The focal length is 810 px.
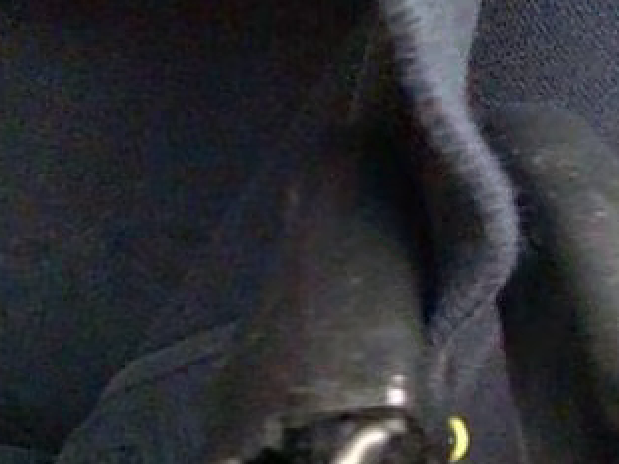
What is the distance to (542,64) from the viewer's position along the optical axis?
0.322 ft

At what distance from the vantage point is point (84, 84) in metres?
0.120

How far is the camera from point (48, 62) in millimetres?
119

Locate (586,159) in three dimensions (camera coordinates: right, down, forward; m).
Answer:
(0.025, -0.007, 0.072)

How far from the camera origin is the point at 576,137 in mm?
75

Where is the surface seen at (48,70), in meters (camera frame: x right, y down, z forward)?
(-0.039, -0.024, 0.120)

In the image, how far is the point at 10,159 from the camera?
130mm

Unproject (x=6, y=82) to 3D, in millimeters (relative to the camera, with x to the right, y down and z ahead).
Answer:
(-46, -23, 121)

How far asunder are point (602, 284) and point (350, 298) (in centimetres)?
2.0

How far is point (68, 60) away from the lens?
0.389 ft

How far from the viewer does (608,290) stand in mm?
62

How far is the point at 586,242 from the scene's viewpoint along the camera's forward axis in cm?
6.5

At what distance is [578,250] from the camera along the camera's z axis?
0.212ft
